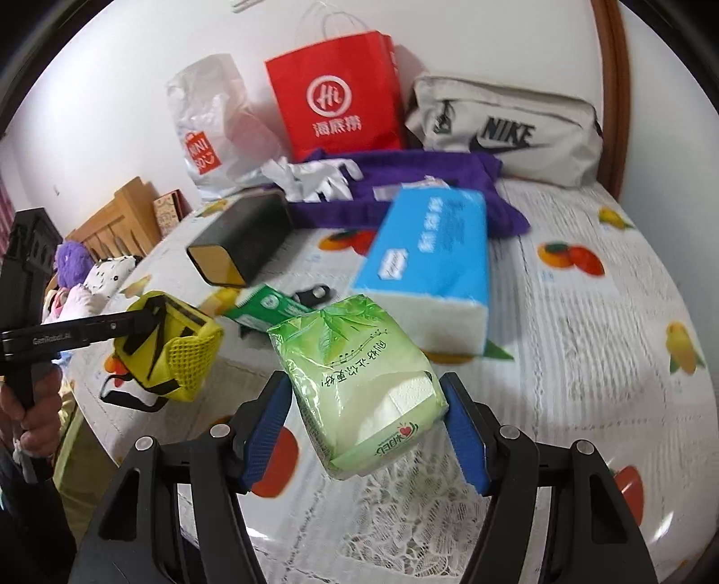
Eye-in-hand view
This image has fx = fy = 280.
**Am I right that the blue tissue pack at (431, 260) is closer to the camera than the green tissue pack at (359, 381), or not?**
No.

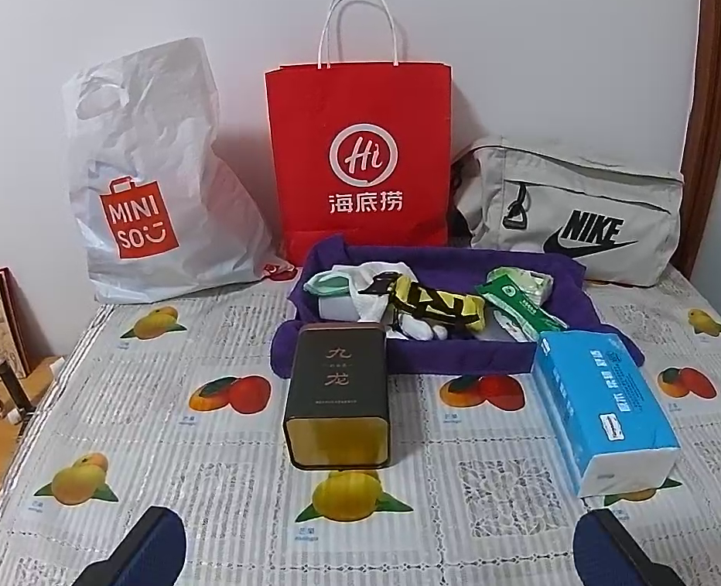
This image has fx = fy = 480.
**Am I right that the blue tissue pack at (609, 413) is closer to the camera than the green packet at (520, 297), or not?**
Yes.

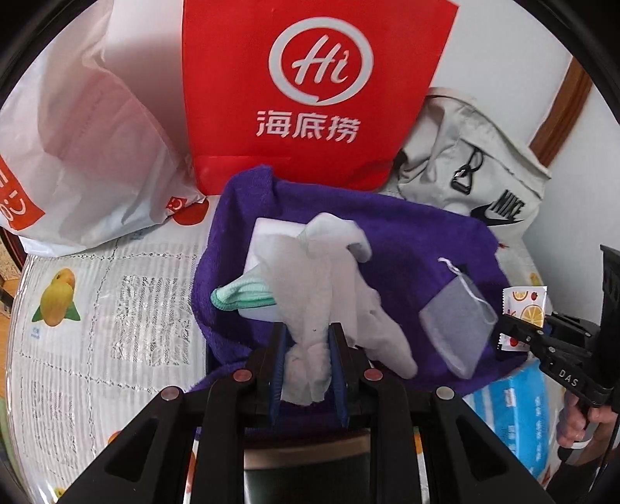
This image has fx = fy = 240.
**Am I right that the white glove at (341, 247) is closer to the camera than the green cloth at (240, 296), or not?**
No.

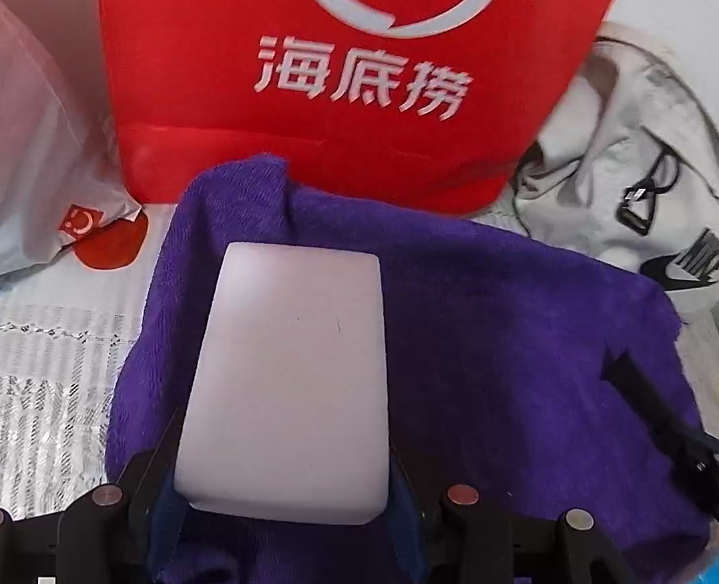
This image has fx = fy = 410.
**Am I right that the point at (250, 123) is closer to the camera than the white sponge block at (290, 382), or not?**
No.

